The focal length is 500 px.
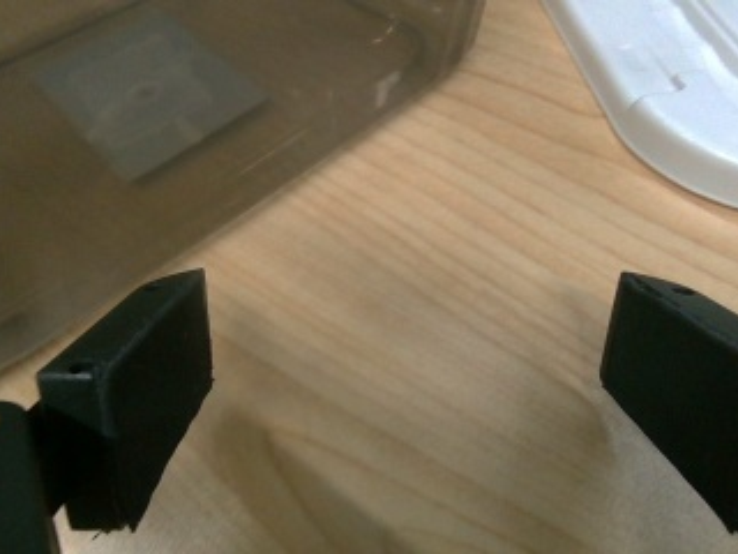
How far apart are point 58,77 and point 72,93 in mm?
12

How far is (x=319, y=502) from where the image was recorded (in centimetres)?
9.7

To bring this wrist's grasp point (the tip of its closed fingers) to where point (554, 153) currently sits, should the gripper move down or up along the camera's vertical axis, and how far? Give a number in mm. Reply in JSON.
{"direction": "up", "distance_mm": 42}

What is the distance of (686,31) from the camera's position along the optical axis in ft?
0.520

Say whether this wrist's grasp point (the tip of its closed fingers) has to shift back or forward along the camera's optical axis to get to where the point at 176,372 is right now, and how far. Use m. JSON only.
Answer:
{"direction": "back", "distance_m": 0.035}

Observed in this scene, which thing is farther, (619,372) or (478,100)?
(478,100)

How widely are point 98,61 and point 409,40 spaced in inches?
4.30

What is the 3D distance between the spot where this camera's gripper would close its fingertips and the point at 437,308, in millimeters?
12

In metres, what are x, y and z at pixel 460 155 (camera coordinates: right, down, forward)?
(0.026, -0.035, 0.144)

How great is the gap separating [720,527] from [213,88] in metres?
0.173

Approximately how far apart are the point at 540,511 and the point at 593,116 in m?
0.114

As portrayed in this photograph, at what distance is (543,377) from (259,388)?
0.062 m

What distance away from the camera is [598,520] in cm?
9.4

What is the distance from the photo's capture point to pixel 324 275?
0.408ft

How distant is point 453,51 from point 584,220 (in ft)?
0.256

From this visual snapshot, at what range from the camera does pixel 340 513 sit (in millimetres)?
96

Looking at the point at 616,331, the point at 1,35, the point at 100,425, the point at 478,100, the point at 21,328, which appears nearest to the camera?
the point at 100,425

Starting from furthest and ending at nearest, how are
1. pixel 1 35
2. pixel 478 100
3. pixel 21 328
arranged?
pixel 1 35 > pixel 478 100 > pixel 21 328

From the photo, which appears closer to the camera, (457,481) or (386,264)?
(457,481)

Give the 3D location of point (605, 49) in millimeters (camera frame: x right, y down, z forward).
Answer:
(74, -71, 157)

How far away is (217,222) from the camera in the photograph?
0.134m

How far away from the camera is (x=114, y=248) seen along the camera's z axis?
0.130 metres

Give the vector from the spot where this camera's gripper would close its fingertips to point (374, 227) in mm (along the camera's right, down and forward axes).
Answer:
(-5, -19, 19)

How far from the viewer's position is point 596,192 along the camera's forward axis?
0.446 feet

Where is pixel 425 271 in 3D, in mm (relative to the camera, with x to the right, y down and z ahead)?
(14, -1, 124)

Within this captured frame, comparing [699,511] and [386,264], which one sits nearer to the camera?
[699,511]

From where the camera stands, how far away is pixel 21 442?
55 mm
